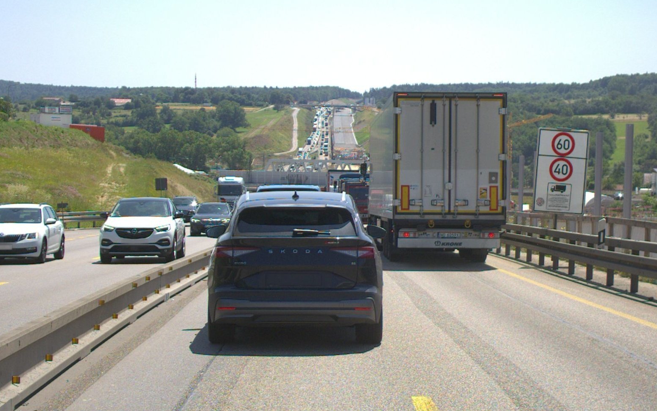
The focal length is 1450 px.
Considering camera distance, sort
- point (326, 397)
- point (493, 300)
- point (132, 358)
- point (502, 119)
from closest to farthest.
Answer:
point (326, 397) → point (132, 358) → point (493, 300) → point (502, 119)

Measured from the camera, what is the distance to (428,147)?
3291 cm

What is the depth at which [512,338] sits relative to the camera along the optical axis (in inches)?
636

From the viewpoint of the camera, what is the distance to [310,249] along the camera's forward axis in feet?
45.6

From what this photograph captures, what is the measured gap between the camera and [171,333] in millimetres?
16271

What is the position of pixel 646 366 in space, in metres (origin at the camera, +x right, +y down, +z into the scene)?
(2.96, 1.49, 13.53)

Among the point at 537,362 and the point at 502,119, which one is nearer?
the point at 537,362

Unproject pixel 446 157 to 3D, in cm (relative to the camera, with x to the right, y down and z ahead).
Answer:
(267, -109, 3292)

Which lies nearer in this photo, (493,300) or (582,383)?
(582,383)

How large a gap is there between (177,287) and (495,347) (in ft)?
27.4

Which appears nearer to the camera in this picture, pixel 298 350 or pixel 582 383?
pixel 582 383

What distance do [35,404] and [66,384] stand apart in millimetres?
1183

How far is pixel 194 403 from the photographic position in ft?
35.8

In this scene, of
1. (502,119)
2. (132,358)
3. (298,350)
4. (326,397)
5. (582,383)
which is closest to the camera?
(326,397)

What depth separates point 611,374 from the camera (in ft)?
42.6

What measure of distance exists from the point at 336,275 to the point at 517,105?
19230 millimetres

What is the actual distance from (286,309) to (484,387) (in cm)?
276

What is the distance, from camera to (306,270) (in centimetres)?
1403

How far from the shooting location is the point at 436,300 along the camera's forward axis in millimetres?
22110

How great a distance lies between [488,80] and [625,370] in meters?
20.0

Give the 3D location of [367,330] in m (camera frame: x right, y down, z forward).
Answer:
(0.40, 1.28, 14.91)

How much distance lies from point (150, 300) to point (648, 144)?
1211 inches

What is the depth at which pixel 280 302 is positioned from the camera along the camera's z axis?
14.0m
